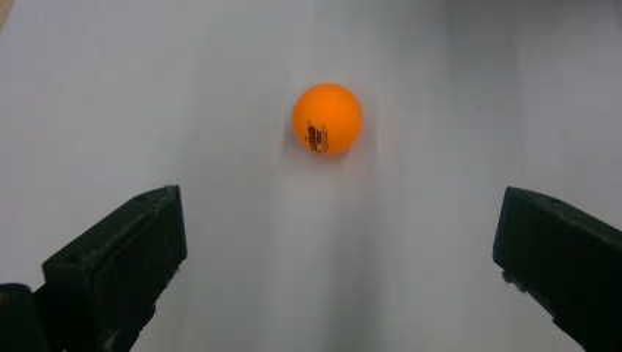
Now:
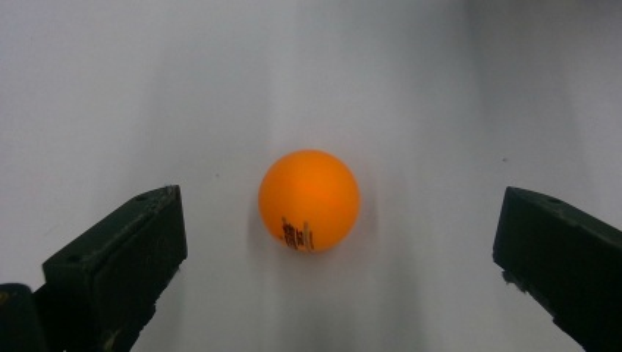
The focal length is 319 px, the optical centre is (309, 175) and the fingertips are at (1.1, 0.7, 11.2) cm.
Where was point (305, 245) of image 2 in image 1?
[322, 144]
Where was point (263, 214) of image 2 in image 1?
[294, 123]
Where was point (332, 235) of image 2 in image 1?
[342, 139]
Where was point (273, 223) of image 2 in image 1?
[301, 128]
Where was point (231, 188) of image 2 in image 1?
[271, 117]
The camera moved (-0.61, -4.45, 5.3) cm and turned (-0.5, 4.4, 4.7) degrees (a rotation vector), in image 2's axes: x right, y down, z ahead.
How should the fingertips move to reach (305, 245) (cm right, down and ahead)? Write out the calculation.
Same point in image 1: (322, 144)
Lens distortion: small
Without the rotation = (322, 144) rotated by (0.5, -4.4, -4.7) degrees = (295, 141)
Shift in y = 141 − 245 = -104 px
Pixels from centre = 141 − 175 = -34 px
Depth = (focal length × move down − pixels from centre × move ahead) ÷ shift = (319 × (-4.45) − (-34) × 5.3) ÷ (-104) = (-1419.55 − (-180.2)) ÷ (-104) = -1239.35 ÷ (-104) = 11.9 cm
Right of the camera = (x − centre x) × depth ÷ focal length = (305 − 309) × 11.9 ÷ 319 = -0.1 cm
Down from the camera = (y − centre y) × depth ÷ focal length = (245 − 175) × 11.9 ÷ 319 = 2.6 cm
From the fingertips = (right, down, depth) − fingertips = (-0.1, 2.6, 11.9) − (1.1, 0.7, 11.2) = (-1.2, 1.9, 0.7) cm
Between the fingers? no
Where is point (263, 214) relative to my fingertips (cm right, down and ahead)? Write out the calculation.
Same point in image 1: (294, 123)
Lens distortion: small
Without the rotation = (294, 123) rotated by (0.5, -4.4, -4.7) degrees = (265, 122)
Shift in y = 122 − 214 = -92 px
Pixels from centre = 122 − 175 = -53 px
Depth = (focal length × move down − pixels from centre × move ahead) ÷ shift = (319 × (-4.45) − (-53) × 5.3) ÷ (-92) = (-1419.55 − (-280.9)) ÷ (-92) = -1138.65 ÷ (-92) = 12.4 cm
Right of the camera = (x − centre x) × depth ÷ focal length = (263 − 309) × 12.4 ÷ 319 = -1.8 cm
Down from the camera = (y − centre y) × depth ÷ focal length = (214 − 175) × 12.4 ÷ 319 = 1.5 cm
From the fingertips = (right, down, depth) − fingertips = (-1.8, 1.5, 12.4) − (1.1, 0.7, 11.2) = (-2.9, 0.8, 1.2) cm
Between the fingers? maybe
